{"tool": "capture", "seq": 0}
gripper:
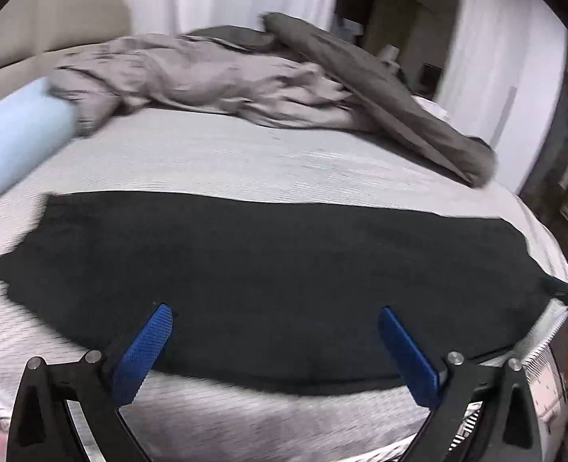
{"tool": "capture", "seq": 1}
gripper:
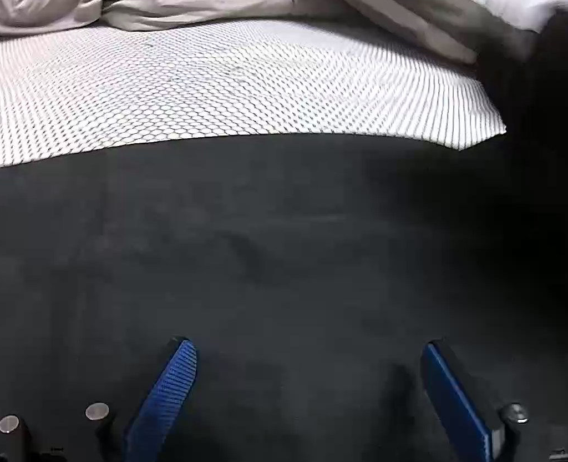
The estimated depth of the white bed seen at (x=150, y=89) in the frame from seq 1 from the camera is 32.9 cm.
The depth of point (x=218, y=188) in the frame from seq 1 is 21.2 cm.
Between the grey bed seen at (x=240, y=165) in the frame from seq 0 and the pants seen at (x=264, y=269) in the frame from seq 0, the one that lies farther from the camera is the grey bed.
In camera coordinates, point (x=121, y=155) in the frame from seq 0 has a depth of 43.9 cm.
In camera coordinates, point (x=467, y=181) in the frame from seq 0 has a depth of 71.4 cm.
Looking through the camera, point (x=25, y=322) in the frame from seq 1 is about 13.4 cm away.
